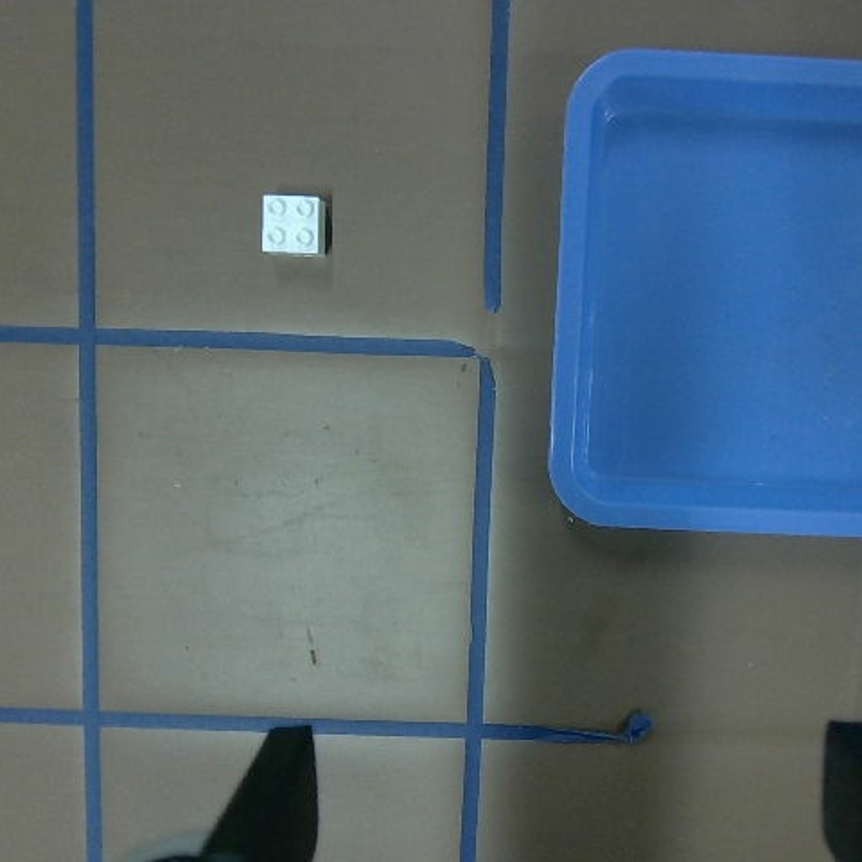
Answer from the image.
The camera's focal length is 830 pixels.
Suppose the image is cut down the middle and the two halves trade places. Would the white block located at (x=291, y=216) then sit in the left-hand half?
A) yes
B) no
B)
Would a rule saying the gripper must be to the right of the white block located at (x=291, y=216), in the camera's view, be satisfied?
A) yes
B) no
A)
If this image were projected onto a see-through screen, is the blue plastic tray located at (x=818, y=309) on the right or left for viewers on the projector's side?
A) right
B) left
A)
